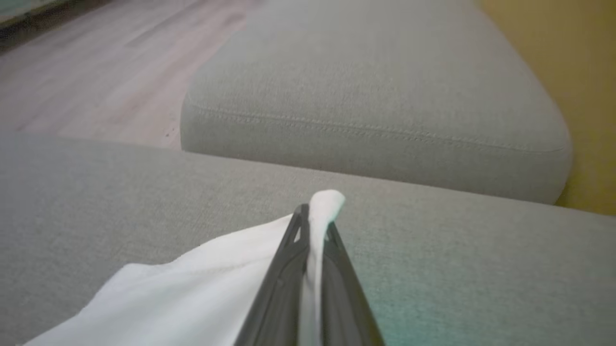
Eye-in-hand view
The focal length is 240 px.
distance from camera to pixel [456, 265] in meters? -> 0.141
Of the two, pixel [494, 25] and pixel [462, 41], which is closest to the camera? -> pixel [462, 41]
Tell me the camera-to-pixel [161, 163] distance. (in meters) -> 0.200
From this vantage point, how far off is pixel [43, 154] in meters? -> 0.206
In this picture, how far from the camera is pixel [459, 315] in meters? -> 0.121
